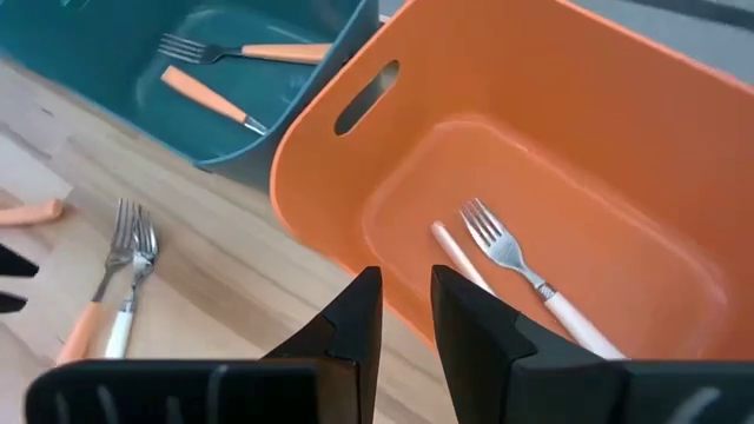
What's the left-right separation from the fingertips to the orange-handled fork at (121, 253) in cm?

left by 24.1

lateral/vertical alignment correction for the orange bin at (543, 116)
Answer in cm.

right by 11.1; up by 2.5

Relative to my gripper, is the blue bin at (85, 41) on the left or the right?

left

How far to the side of the end effector does the white-handled fork at (493, 237) lie in cm?

right by 7.8

how far do the fingers have to go forward to get to the orange-handled fork at (121, 253)
Answer in cm.

21.6

Give me the range from the camera to the orange bin at (543, 116). Answer in cm.

27.2

